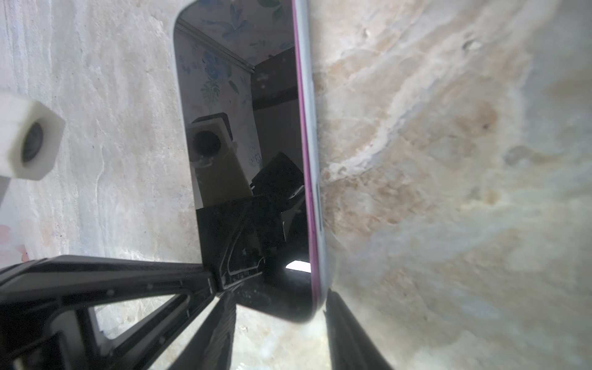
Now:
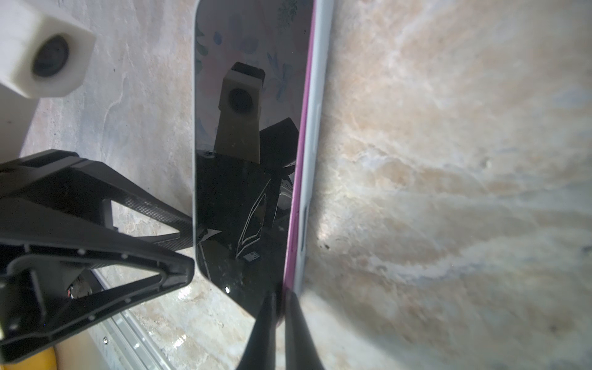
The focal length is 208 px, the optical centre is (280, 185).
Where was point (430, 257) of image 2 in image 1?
[372, 133]
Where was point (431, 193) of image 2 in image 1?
[345, 82]
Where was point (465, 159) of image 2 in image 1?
[353, 40]
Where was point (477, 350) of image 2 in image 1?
[449, 189]
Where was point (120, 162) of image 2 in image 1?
[117, 223]
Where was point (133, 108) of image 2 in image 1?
[115, 168]
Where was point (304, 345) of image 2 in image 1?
on the gripper
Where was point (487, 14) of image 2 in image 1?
out of view
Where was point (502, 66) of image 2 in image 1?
out of view
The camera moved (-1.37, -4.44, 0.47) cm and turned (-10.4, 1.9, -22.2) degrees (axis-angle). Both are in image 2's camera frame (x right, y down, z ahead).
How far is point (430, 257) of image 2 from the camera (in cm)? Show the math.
Same point in image 1: (372, 133)
Lens distortion: small
Without the rotation = (372, 133) rotated by (10.4, -1.9, 22.2) degrees = (389, 132)
Disparity in y = 132 - 257 = -125 px
Pixels from centre = 132 - 185 = -53 px
Depth = (focal length * move down - pixels from centre * move ahead) / disparity = (208 * (-4.44) - (-53) * 0.47) / (-125) = (-923.52 - (-24.91)) / (-125) = -898.61 / (-125) = 7.2 cm
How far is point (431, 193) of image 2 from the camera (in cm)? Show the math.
Same point in image 1: (345, 82)
Lens distortion: small
Without the rotation = (345, 82) rotated by (10.4, -1.9, 22.2) degrees = (388, 68)
Disparity in y = 68 - 193 = -125 px
Pixels from centre = 68 - 185 = -117 px
Depth = (focal length * move down - pixels from centre * move ahead) / disparity = (208 * (-4.44) - (-117) * 0.47) / (-125) = (-923.52 - (-54.99)) / (-125) = -868.53 / (-125) = 6.9 cm
